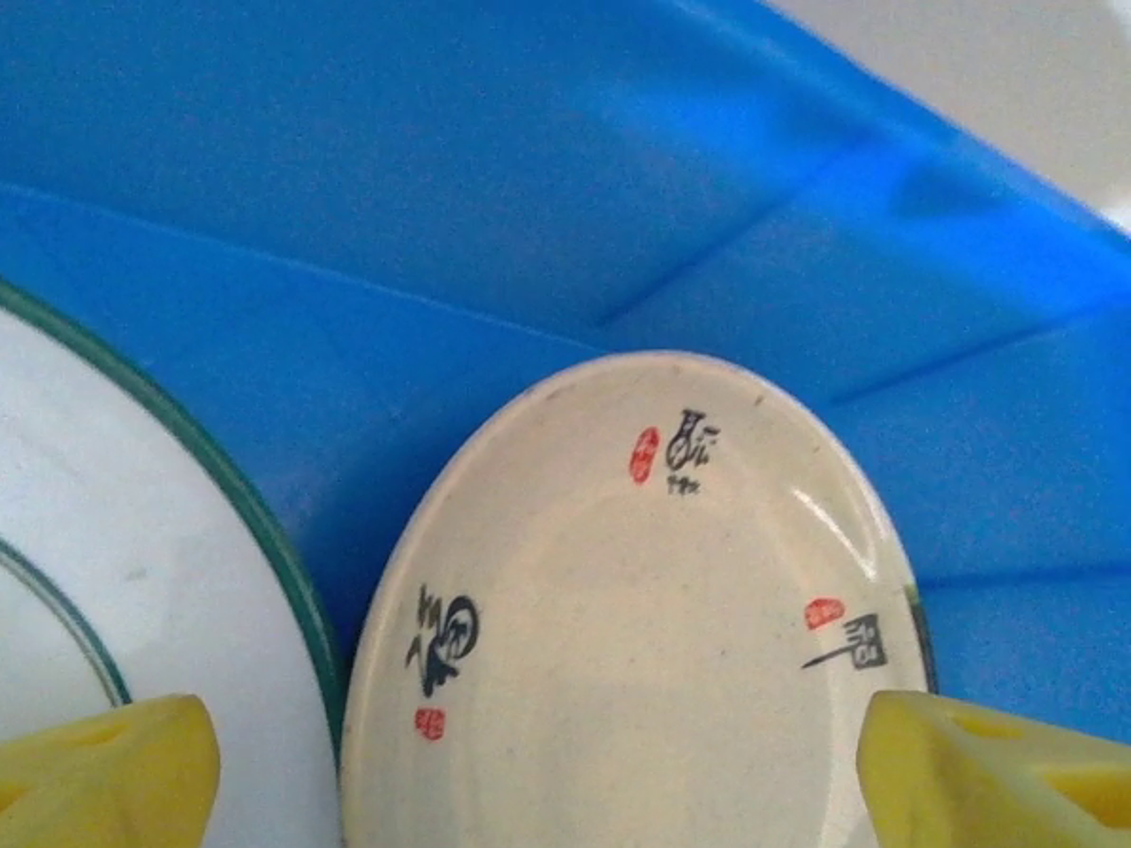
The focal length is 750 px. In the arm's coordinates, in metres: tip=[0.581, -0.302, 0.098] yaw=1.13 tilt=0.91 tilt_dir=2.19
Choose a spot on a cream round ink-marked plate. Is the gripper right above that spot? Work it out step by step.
Cream round ink-marked plate: pixel (638, 645)
Where the gripper would land: (406, 722)
Error right in the picture ≈ 0.057 m
Error up in the picture ≈ 0.015 m
Picture right, in the arm's axes = (cos(yaw), sin(yaw)) = (cos(1.13), sin(1.13)) = (0.427, 0.904)
Picture up, in the arm's axes = (-sin(yaw), cos(yaw)) = (-0.904, 0.427)
Move = error right · picture right + error up · picture up = 0.057 · (0.427, 0.904) + 0.015 · (-0.904, 0.427) = (0.011, 0.058) m
Target = tip + move = (0.581, -0.302) + (0.011, 0.058) = (0.592, -0.244) m
Distance to move = √(0.011² + 0.058²) = 0.059 m
Lined up (within 0.02 m)? 0.059 ≥ 0.02, so no
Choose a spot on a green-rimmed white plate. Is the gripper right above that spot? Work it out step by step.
Green-rimmed white plate: pixel (69, 570)
Where the gripper would land: (406, 722)
Error right in the picture ≈ -0.054 m
Error up in the picture ≈ 0.022 m
Picture right, in the arm's axes = (cos(yaw), sin(yaw)) = (cos(1.13), sin(1.13)) = (0.427, 0.904)
Picture up, in the arm's axes = (-sin(yaw), cos(yaw)) = (-0.904, 0.427)
Move = error right · picture right + error up · picture up = -0.054 · (0.427, 0.904) + 0.022 · (-0.904, 0.427) = (-0.043, -0.039) m
Target = tip + move = (0.581, -0.302) + (-0.043, -0.039) = (0.538, -0.341) m
Distance to move = √((-0.043)² + (-0.039)²) = 0.058 m
Lined up (within 0.02 m)? 0.058 ≥ 0.02, so no
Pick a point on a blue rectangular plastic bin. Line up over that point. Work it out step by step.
Blue rectangular plastic bin: pixel (486, 190)
Where the gripper would land: (406, 722)
Error right in the picture ≈ 0.002 m
Error up in the picture ≈ 0.094 m
Picture right, in the arm's axes = (cos(yaw), sin(yaw)) = (cos(1.13), sin(1.13)) = (0.427, 0.904)
Picture up, in the arm's axes = (-sin(yaw), cos(yaw)) = (-0.904, 0.427)
Move = error right · picture right + error up · picture up = 0.002 · (0.427, 0.904) + 0.094 · (-0.904, 0.427) = (-0.084, 0.042) m
Target = tip + move = (0.581, -0.302) + (-0.084, 0.042) = (0.497, -0.260) m
Distance to move = √((-0.084)² + 0.042²) = 0.094 m
Lined up already (within 0.02 m)? 0.094 ≥ 0.02, so no
